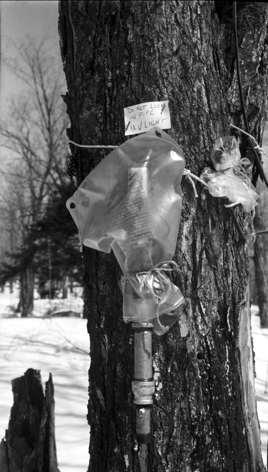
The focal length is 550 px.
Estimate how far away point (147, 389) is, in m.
0.60
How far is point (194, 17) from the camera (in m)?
0.64
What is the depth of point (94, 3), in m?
0.65
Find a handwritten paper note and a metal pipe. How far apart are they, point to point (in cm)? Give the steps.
Handwritten paper note: at (146, 117), depth ≈ 62.5 cm
Metal pipe: at (143, 380), depth ≈ 59.9 cm
Offset in the image plane ≈ 29.2 cm
Depth offset = 62.5 − 59.9 = 2.6 cm
Total distance = √(offset in the image plane² + depth offset²) = √(29.2² + 2.6²) = 29.3 cm
